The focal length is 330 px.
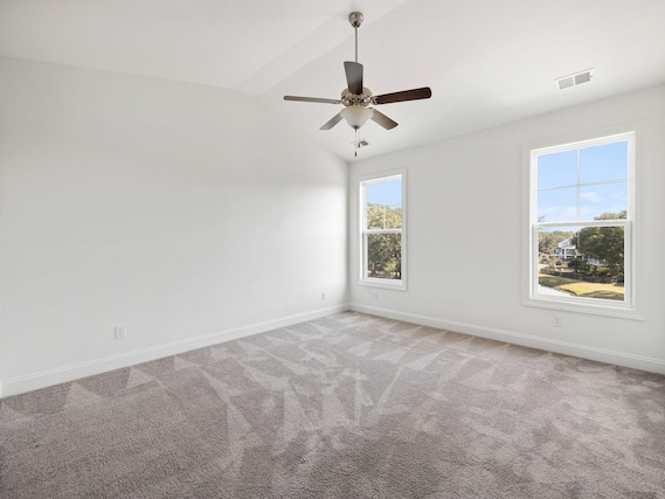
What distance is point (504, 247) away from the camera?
3859 mm

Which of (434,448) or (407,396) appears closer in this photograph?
(434,448)

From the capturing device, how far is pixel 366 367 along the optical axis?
3.19m

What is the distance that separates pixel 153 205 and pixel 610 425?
4212 mm

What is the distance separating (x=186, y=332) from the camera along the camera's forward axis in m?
3.71

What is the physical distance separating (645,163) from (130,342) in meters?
5.10

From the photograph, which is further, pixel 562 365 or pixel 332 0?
pixel 562 365

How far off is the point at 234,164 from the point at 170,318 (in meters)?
1.94

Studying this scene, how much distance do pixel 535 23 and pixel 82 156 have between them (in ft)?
12.9

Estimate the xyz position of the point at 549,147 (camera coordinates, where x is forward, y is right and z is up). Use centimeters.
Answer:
(354, 233, 109)

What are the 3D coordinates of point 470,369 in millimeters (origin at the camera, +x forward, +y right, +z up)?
(3103, 1292, -1127)

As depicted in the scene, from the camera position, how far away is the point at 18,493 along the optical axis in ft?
5.46

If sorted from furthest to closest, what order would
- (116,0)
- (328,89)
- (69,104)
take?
(328,89)
(69,104)
(116,0)

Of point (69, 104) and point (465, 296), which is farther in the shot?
point (465, 296)

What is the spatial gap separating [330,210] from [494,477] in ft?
13.4

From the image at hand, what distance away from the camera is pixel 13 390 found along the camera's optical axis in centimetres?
272

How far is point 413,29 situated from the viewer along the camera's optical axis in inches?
110

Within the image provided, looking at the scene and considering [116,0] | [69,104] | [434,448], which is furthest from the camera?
[69,104]

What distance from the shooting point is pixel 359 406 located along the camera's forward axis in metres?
2.47

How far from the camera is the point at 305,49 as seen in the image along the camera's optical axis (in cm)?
317

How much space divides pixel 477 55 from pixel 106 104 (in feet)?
11.2

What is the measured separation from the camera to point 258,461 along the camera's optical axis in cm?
187

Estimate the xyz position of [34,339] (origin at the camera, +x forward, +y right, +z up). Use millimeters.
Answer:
(2827, -2498, -755)
